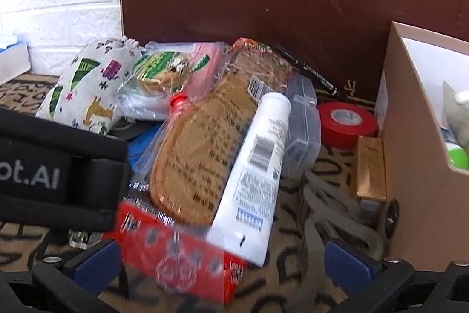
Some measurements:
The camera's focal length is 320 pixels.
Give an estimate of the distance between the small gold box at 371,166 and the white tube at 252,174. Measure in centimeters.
~10.3 cm.

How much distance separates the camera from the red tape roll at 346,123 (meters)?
~0.318 m.

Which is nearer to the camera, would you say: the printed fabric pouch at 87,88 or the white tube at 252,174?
The white tube.

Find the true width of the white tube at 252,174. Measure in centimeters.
~3.7 cm.

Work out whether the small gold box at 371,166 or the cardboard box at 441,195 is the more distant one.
The small gold box.

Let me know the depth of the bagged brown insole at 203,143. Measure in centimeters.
~23.0 cm.

